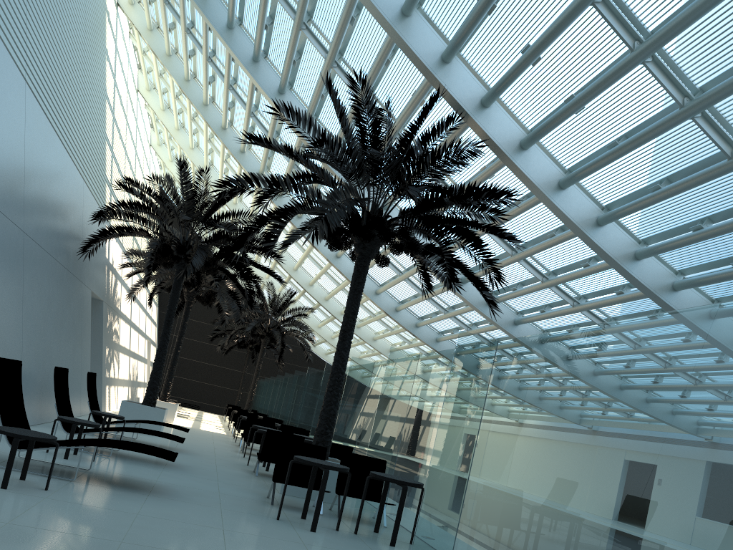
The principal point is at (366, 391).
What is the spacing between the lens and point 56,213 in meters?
12.6

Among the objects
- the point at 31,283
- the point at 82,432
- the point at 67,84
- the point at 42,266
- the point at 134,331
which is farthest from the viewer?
the point at 134,331

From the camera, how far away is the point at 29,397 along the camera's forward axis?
10.9m

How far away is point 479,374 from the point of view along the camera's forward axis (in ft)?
24.2

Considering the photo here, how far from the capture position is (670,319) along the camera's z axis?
465cm

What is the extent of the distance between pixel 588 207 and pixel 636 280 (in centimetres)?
160

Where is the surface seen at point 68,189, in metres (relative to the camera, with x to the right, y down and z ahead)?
(-6.55, -4.43, 13.71)

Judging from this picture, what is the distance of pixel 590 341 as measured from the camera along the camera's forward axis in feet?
18.3

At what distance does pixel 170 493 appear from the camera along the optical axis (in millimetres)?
7524

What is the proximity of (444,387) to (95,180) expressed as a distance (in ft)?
42.8

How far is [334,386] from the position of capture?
10.3 meters

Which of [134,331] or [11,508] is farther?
[134,331]

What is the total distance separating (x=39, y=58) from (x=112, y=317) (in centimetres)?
982

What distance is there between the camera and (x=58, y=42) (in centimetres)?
1267

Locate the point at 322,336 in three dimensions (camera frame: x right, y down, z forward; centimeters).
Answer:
(-243, -299, 3444)

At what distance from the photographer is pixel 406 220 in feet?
32.7

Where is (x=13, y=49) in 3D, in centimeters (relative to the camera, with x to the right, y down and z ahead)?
(-557, -538, 984)

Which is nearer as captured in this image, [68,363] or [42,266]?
[42,266]

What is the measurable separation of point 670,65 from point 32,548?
8.89 m

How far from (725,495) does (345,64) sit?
12.3 m

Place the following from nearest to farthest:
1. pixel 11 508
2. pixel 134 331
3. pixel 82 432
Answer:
pixel 11 508 < pixel 82 432 < pixel 134 331

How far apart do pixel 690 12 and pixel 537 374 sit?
175 inches
